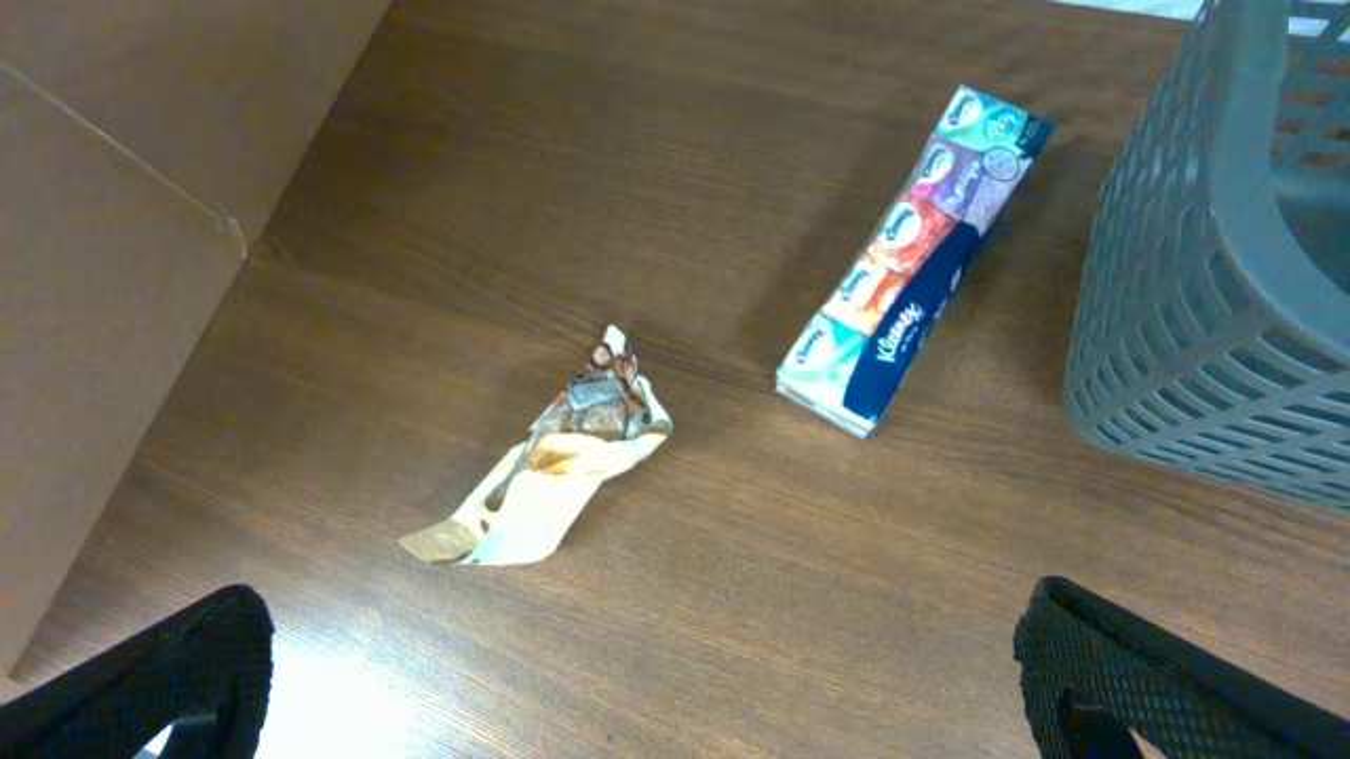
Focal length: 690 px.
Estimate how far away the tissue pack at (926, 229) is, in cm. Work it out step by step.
Physical size ≈ 26.8 cm
Edges: (816, 415), (1002, 101)
Size in pixels = √((1002 - 816)² + (415 - 101)²) = 365 px
Depth = focal length · physical size / size in pixels = 690 · 26.8 / 365 = 50.7 cm
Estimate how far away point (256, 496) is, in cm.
54.3
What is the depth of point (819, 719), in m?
0.439
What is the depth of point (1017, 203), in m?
0.535
